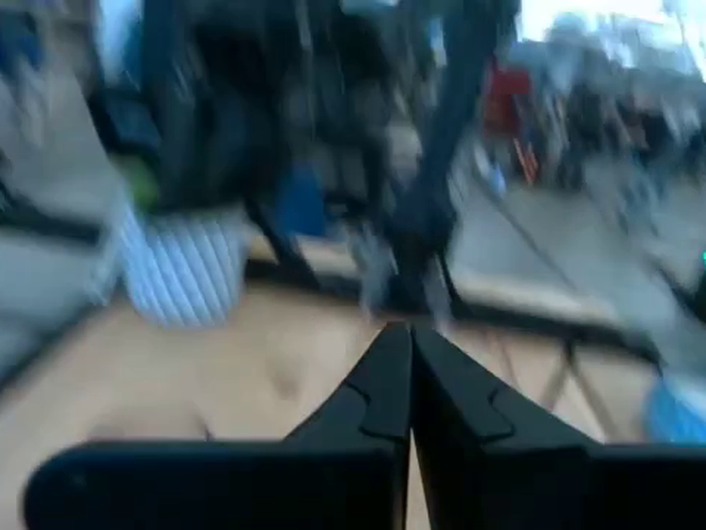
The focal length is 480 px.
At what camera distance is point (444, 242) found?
61.8 cm

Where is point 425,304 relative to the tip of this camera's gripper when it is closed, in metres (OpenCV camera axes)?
(0.088, 0.036, 0.555)

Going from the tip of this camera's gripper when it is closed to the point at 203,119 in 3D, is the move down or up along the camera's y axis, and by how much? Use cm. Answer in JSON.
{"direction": "up", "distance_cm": 9.9}

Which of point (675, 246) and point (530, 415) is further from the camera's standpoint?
point (675, 246)

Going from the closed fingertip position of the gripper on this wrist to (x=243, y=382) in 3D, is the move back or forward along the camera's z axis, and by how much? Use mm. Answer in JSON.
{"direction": "forward", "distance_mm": 365}

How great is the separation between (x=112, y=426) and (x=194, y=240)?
0.197 metres

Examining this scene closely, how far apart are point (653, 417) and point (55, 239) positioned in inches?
27.40

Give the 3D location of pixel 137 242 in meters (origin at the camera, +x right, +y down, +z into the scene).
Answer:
(-0.229, -0.024, 0.513)

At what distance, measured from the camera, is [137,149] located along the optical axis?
12.03 inches

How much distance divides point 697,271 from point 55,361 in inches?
152.72

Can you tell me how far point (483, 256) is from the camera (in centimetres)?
334.8

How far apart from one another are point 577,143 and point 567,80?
603mm

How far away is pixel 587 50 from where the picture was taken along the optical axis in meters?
4.293

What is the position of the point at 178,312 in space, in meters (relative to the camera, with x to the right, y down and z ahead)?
(-0.194, 0.053, 0.537)

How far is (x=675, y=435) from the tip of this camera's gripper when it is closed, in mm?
227

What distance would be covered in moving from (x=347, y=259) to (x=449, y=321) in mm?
195

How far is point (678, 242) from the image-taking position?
12.698ft

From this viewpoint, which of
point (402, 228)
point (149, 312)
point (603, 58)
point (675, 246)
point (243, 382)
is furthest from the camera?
point (603, 58)

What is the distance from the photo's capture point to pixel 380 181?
29.8 centimetres

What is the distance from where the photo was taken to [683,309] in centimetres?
316.1

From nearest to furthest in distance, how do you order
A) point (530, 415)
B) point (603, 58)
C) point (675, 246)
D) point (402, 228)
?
point (530, 415)
point (402, 228)
point (675, 246)
point (603, 58)

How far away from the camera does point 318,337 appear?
572 mm

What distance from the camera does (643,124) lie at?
4.247 meters

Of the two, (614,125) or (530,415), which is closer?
(530,415)

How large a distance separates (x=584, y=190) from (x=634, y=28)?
1465 mm

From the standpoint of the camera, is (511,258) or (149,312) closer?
(149,312)

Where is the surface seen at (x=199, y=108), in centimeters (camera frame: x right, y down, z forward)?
(-8.6, -8.7, 26.8)
